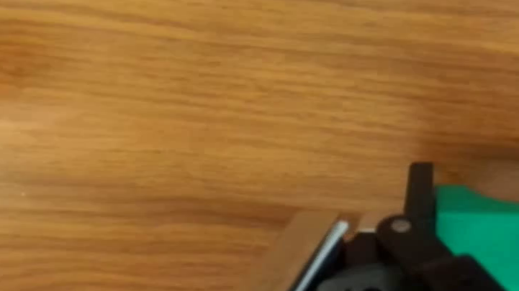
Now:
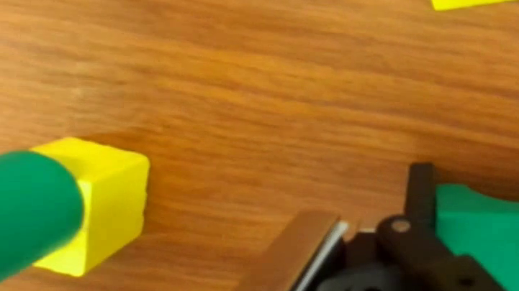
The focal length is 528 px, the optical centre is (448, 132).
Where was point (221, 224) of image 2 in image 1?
out of view
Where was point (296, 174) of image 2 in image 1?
out of view
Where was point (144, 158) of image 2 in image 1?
out of view
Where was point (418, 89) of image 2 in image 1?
out of view
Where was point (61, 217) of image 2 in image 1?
out of view
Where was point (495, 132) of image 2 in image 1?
[146, 18]
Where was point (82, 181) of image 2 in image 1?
out of view
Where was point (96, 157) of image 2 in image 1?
out of view
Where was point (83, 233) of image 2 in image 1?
out of view
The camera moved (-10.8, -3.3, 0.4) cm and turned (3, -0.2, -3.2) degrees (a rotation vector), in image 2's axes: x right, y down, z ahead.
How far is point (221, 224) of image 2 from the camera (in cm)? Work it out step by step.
Same point in image 1: out of view, so can't triangulate
Depth ≈ 17.8 cm
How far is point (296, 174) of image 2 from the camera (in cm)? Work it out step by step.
Same point in image 1: out of view, so can't triangulate
Depth ≈ 17.3 cm
